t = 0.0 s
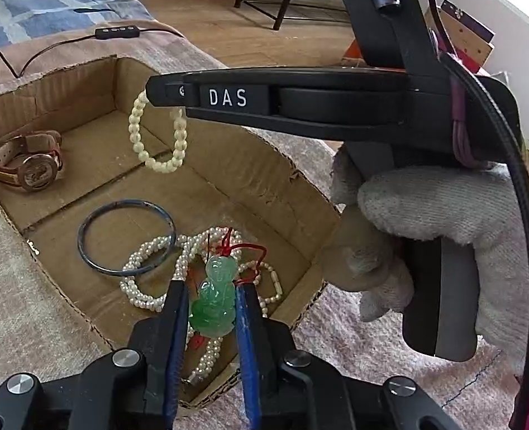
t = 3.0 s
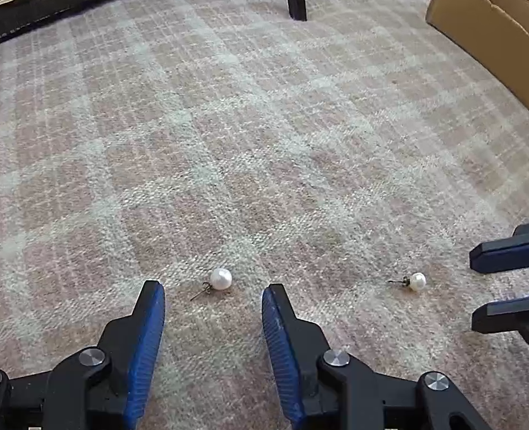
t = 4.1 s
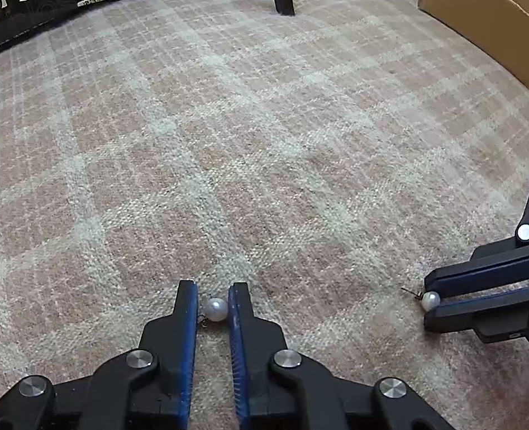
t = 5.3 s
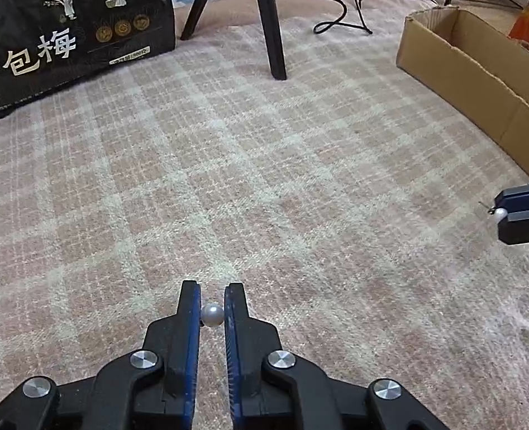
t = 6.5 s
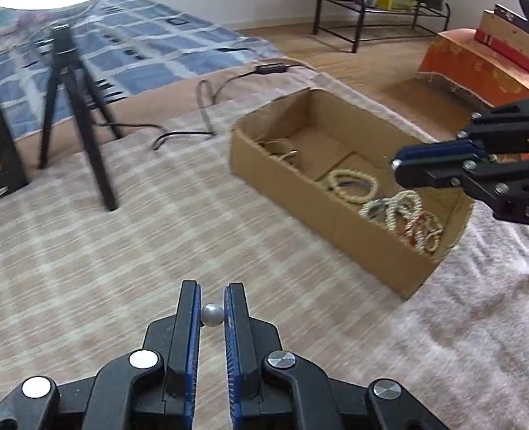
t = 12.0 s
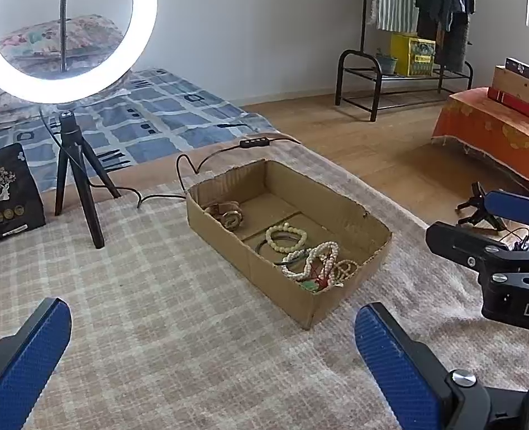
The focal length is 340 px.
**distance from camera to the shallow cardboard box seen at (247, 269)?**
0.42 m

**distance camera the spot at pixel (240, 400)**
0.30 m

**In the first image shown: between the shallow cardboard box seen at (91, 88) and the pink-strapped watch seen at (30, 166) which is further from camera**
the shallow cardboard box

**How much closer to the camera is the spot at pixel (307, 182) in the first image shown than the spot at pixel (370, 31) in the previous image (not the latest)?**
1.88 m

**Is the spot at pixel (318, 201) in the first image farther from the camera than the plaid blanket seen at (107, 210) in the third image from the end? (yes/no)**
yes

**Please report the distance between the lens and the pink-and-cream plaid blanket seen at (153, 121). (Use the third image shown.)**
0.16 m

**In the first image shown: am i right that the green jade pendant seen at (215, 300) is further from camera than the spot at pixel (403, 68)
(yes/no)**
yes

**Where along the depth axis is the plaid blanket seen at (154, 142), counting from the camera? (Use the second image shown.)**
0.16 m

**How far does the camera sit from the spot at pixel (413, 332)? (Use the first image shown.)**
0.15 m

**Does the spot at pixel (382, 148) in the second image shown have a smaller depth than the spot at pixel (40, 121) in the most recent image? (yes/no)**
yes

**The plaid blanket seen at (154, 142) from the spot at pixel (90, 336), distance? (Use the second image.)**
0.10 m

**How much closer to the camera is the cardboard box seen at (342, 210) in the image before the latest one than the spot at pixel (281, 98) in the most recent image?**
1.82 m

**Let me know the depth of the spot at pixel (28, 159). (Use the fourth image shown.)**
0.23 m

